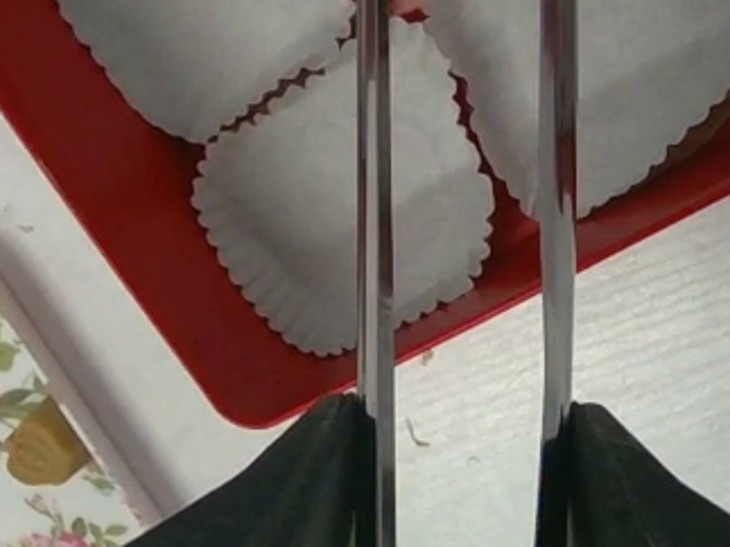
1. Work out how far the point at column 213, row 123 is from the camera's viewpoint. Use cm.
27.6
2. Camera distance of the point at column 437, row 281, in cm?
26.8
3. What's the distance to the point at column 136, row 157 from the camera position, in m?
0.267
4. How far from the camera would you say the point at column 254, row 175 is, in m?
0.278
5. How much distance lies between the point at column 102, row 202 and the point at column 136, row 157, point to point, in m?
0.025
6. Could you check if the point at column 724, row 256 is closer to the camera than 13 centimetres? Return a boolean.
false
